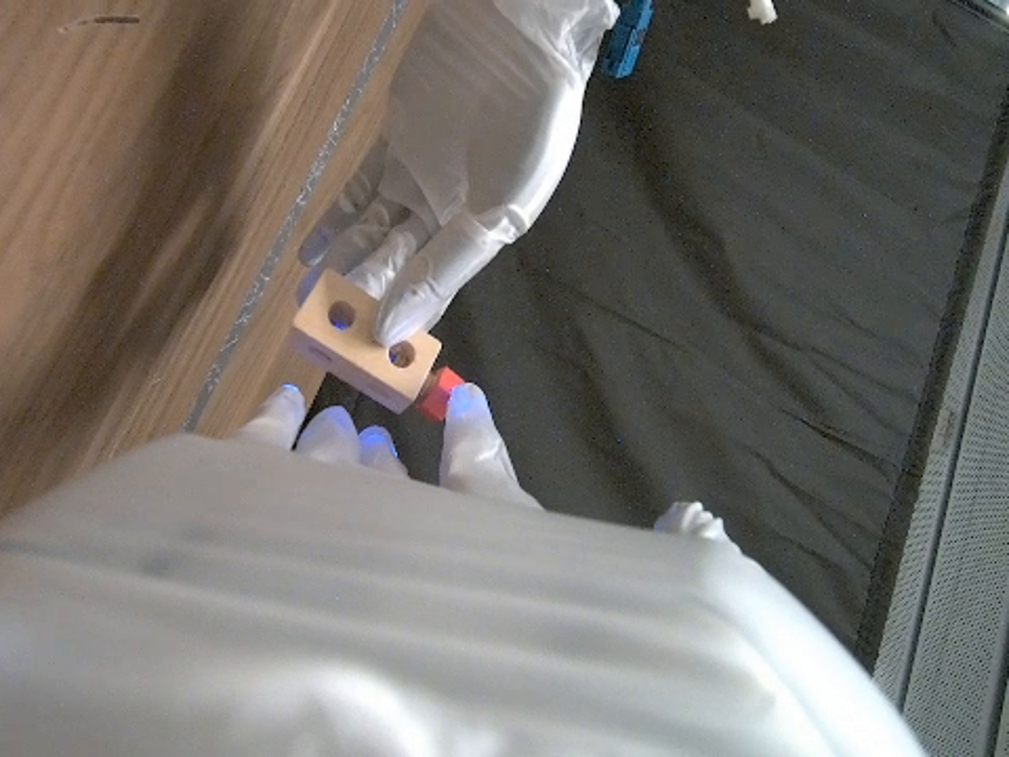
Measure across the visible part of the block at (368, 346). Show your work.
True size ~ 6.1 cm
Endpoints: (303, 304), (423, 382)
Apparent size = sqrt((423 - 303)**2 + (382 - 304)**2) = 143 px
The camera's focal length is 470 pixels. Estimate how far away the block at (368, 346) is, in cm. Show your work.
Depth = focal length * true size / apparent size = 470 * 6.1 / 143 = 20.0 cm
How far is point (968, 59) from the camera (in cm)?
75.8
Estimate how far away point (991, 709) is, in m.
1.011
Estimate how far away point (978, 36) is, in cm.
76.4
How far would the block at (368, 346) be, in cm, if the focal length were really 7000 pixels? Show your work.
Depth = focal length * true size / apparent size = 7000 * 6.1 / 143 = 298.6 cm
